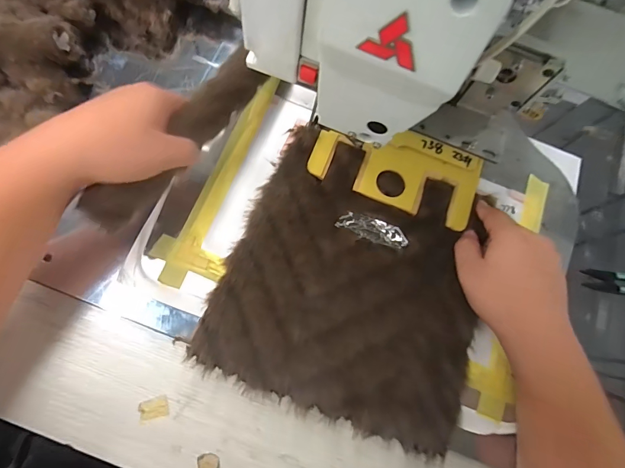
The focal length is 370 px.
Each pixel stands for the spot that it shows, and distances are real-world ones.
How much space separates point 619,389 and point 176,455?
0.564 m

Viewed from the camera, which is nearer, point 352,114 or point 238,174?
point 352,114

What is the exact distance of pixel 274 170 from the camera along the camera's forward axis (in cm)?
39.6

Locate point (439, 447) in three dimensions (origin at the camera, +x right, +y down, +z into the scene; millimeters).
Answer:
(112, 188, 342)

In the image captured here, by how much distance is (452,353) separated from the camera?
1.194 ft

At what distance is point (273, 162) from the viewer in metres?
0.399

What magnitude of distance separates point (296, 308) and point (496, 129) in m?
0.310

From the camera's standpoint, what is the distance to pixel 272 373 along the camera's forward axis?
0.343 metres

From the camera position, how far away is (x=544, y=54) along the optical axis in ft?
1.157

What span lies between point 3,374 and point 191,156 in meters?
0.258

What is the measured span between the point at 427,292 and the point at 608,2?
0.475 metres

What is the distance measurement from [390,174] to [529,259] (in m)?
0.158

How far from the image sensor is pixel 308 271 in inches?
14.47

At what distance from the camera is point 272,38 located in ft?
0.847

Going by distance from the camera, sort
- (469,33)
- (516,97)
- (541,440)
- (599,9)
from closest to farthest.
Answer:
(469,33)
(541,440)
(516,97)
(599,9)

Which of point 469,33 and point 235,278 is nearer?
point 469,33

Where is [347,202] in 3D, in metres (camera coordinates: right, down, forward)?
(0.036, -0.033, 0.394)

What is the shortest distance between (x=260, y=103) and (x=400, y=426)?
0.361 meters

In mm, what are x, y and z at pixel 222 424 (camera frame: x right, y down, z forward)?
(-84, 176, 357)

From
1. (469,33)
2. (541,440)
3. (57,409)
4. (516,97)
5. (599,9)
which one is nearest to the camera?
(469,33)

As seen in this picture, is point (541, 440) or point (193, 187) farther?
point (193, 187)

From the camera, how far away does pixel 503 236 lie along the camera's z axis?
0.342 metres

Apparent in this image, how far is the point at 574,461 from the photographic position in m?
0.282
